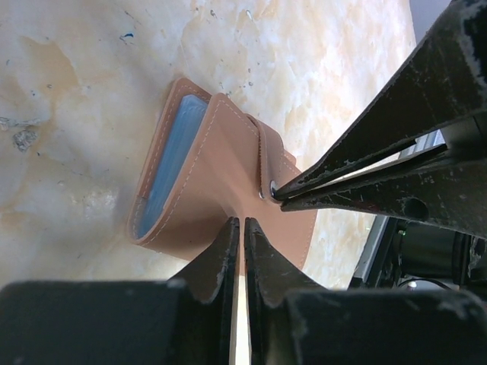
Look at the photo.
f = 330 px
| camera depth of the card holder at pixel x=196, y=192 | 136 mm |
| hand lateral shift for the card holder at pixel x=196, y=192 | left: 18 mm |
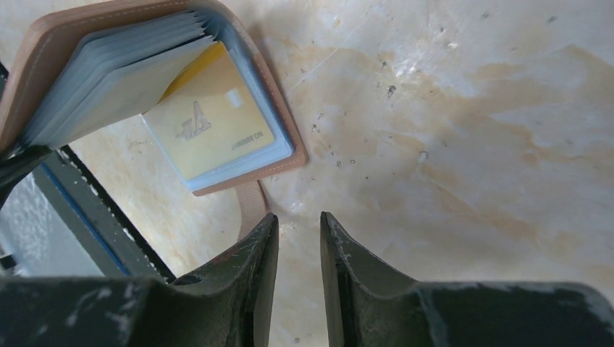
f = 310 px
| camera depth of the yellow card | 169 mm |
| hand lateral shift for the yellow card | left: 51 mm |
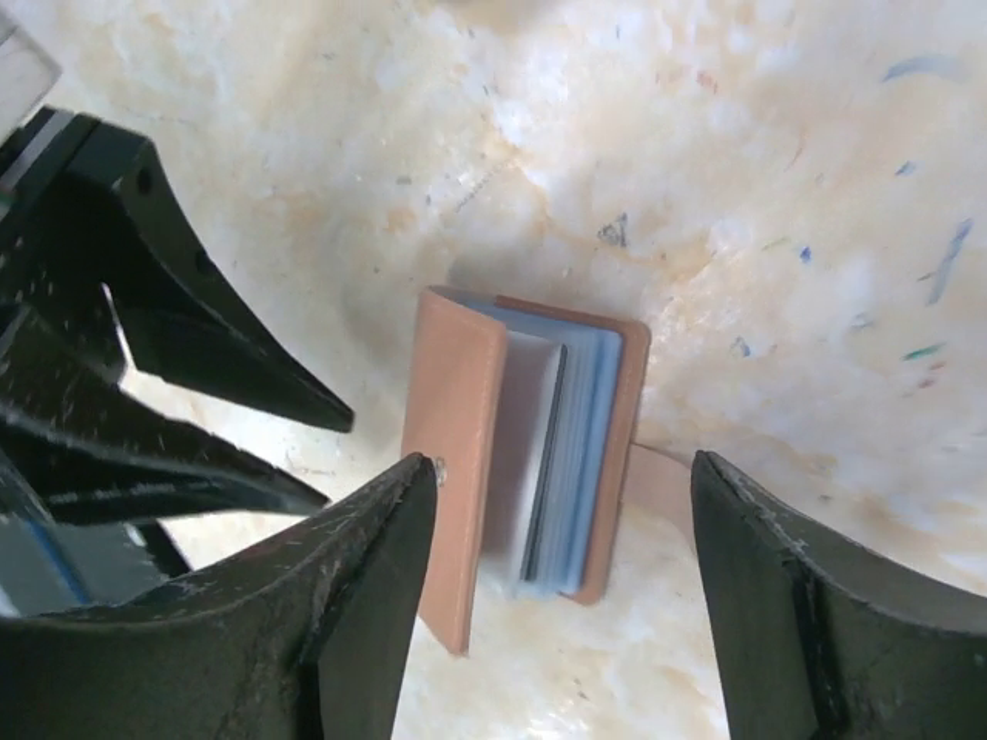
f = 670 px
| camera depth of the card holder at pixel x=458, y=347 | 199 mm |
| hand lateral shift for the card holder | left: 32 mm |
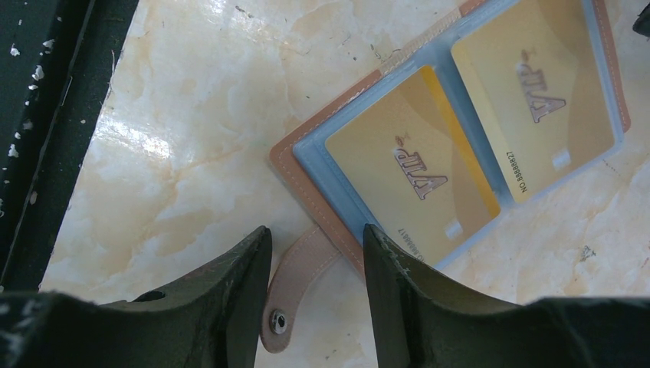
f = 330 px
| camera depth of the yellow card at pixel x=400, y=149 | 140 mm |
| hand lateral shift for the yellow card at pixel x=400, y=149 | right: 36 mm |
